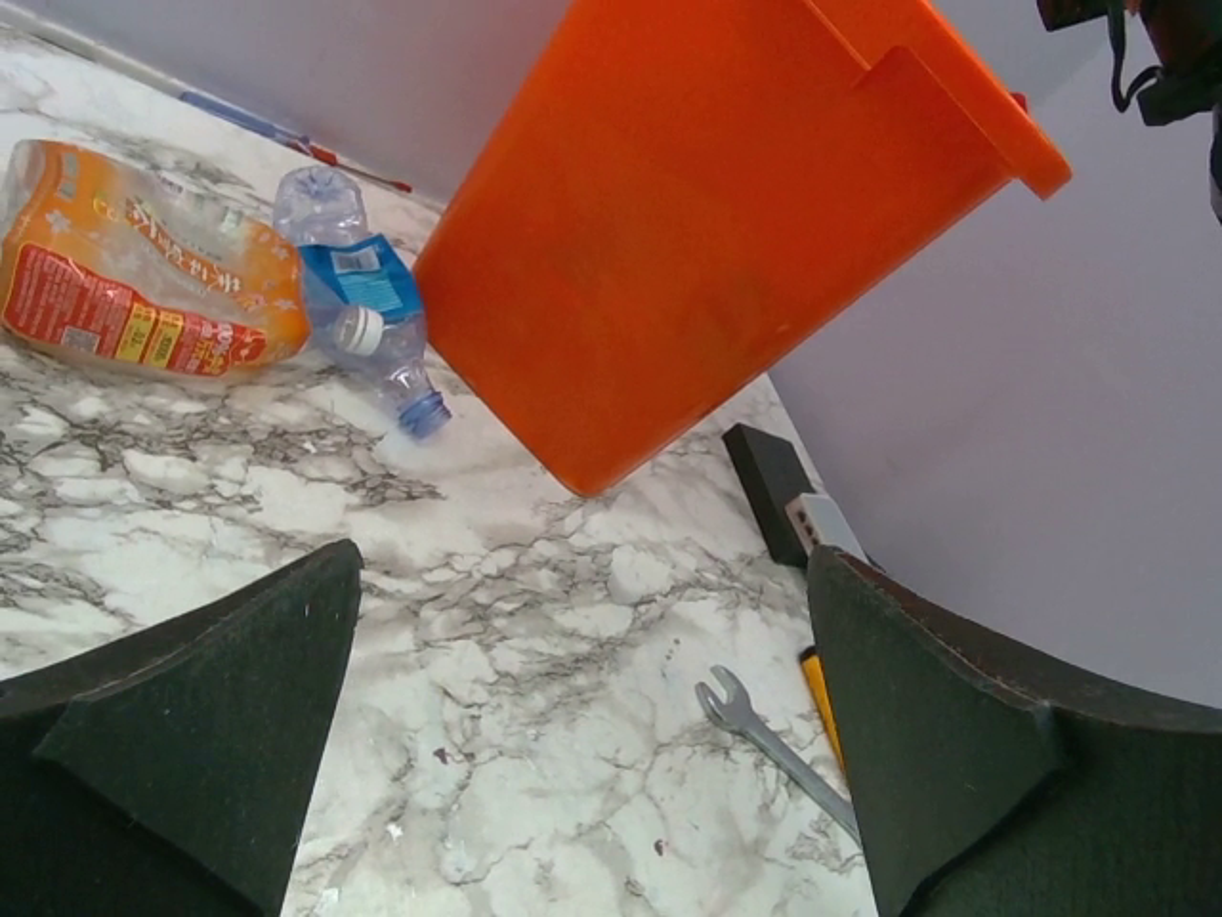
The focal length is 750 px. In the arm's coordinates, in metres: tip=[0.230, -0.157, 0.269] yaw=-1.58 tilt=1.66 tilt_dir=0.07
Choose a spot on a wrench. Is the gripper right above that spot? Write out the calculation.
Wrench: pixel (732, 715)
Going straight down, the gripper lands at: (182, 897)
Gap right in the image ~ 0.321 m
Gap up in the image ~ 0.183 m
Image right, in the arm's axes = (cos(yaw), sin(yaw)) = (cos(-1.58), sin(-1.58)) = (-0.009, -1.000)
Image up, in the arm's axes = (-sin(yaw), cos(yaw)) = (1.000, -0.009)
Move = gap right * image right + gap up * image up = 0.321 * (-0.009, -1.000) + 0.183 * (1.000, -0.009) = (0.180, -0.323) m
Target = tip + move = (0.230, -0.157) + (0.180, -0.323) = (0.410, -0.480) m
Distance to move = sqrt(0.180**2 + (-0.323)**2) = 0.370 m
Lined up (within 0.02 m)? 0.370 >= 0.02, so no
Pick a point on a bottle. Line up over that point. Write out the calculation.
Bottle: pixel (363, 297)
Going straight down, the gripper lands at: (182, 897)
Gap right in the image ~ -0.037 m (as if seen from straight overhead; perspective puts the point's pixel right of the landing spot)
Gap up in the image ~ 0.361 m
Image right, in the arm's axes = (cos(yaw), sin(yaw)) = (cos(-1.58), sin(-1.58)) = (-0.009, -1.000)
Image up, in the arm's axes = (-sin(yaw), cos(yaw)) = (1.000, -0.009)
Move = gap right * image right + gap up * image up = -0.037 * (-0.009, -1.000) + 0.361 * (1.000, -0.009) = (0.361, 0.034) m
Target = tip + move = (0.230, -0.157) + (0.361, 0.034) = (0.591, -0.123) m
Distance to move = sqrt(0.361**2 + 0.034**2) = 0.363 m
Lined up to begin with (within 0.02 m)? 0.363 >= 0.02, so no
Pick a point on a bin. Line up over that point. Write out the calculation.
Bin: pixel (701, 172)
Going straight down, the gripper lands at: (182, 897)
Gap right in the image ~ 0.081 m
Gap up in the image ~ 0.345 m
Image right, in the arm's axes = (cos(yaw), sin(yaw)) = (cos(-1.58), sin(-1.58)) = (-0.009, -1.000)
Image up, in the arm's axes = (-sin(yaw), cos(yaw)) = (1.000, -0.009)
Move = gap right * image right + gap up * image up = 0.081 * (-0.009, -1.000) + 0.345 * (1.000, -0.009) = (0.344, -0.084) m
Target = tip + move = (0.230, -0.157) + (0.344, -0.084) = (0.574, -0.241) m
Distance to move = sqrt(0.344**2 + (-0.084)**2) = 0.354 m
Lined up to begin with (within 0.02 m)? 0.354 >= 0.02, so no
